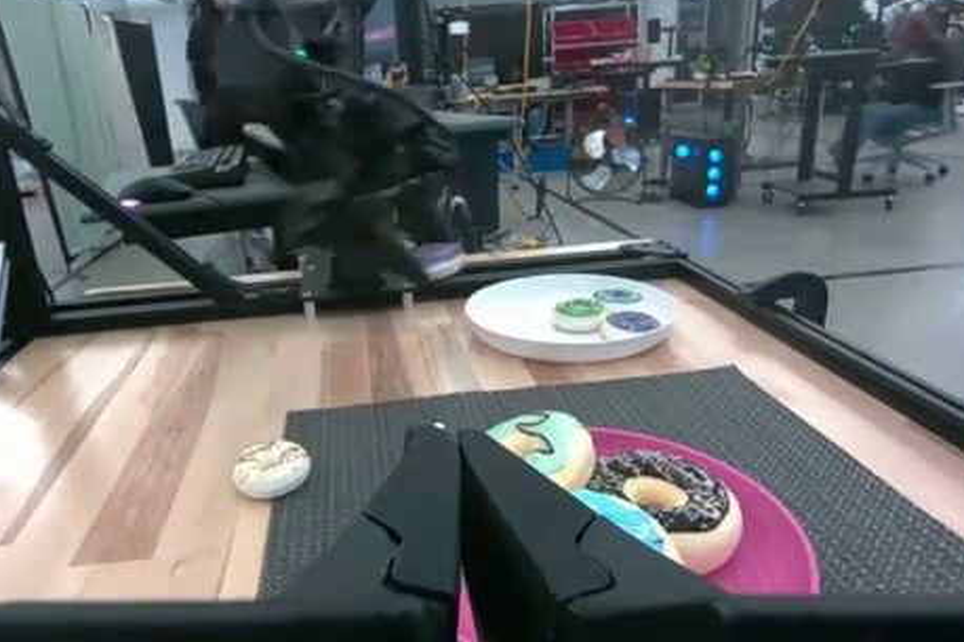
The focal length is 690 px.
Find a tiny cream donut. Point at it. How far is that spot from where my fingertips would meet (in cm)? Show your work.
Where the fingertips would meet: pixel (457, 455), depth ≈ 10.9 cm
Tiny cream donut: pixel (272, 468), depth ≈ 42.8 cm
Forward = object depth − fingertip depth = 42.8 − 10.9 = 31.9 cm
Right of the fingertips ≈ -8.4 cm
Down from the fingertips ≈ 6.3 cm
Distance = √(forward² + right² + down²) = √(31.9² + (-8.4)² + 6.3²) = 33.6 cm
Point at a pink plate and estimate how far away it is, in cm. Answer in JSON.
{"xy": [773, 565], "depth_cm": 31.3}
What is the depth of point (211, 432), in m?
0.512
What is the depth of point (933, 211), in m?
3.533
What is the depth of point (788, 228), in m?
3.485
